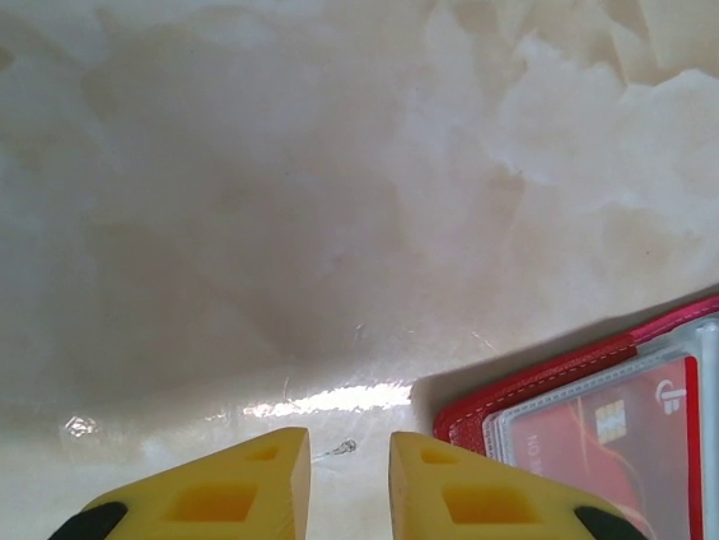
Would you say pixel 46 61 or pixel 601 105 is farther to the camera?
pixel 601 105

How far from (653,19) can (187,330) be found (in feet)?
0.418

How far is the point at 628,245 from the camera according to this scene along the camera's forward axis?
0.130m

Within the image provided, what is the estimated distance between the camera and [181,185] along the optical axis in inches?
3.91

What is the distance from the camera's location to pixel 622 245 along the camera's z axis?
0.424 ft

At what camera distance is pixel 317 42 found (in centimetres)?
10.0

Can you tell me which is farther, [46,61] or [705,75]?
[705,75]

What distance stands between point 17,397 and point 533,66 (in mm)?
131

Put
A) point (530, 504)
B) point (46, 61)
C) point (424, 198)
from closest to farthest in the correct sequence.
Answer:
1. point (530, 504)
2. point (46, 61)
3. point (424, 198)

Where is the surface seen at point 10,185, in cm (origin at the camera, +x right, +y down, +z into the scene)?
(-6.6, -1.6, 9.2)

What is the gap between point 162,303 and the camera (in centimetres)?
10.3

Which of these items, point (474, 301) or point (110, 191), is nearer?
point (110, 191)

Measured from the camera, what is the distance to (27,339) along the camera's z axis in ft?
0.322

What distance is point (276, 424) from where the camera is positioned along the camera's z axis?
11.6cm

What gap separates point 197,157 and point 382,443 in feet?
0.262

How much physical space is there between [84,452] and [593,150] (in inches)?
5.32

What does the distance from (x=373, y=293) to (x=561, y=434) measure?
0.060m

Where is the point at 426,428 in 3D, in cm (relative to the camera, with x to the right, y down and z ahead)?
(1.7, 4.0, 12.7)

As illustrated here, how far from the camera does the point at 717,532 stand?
0.148 m

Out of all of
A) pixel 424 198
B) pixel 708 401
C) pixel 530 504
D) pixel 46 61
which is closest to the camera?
pixel 530 504

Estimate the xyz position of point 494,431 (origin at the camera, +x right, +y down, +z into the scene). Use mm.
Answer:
(32, 39, 121)

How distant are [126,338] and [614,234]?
0.118 meters

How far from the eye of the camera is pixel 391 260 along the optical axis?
11.4cm
